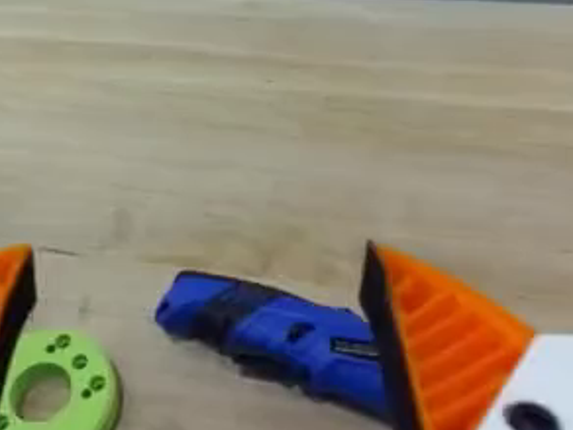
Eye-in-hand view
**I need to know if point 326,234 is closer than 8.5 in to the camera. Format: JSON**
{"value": false}

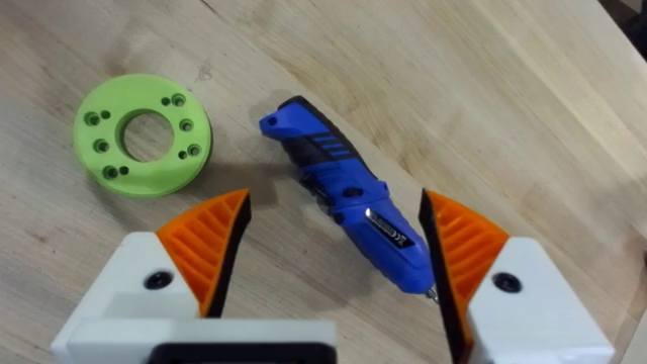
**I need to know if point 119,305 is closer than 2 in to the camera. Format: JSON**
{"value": false}

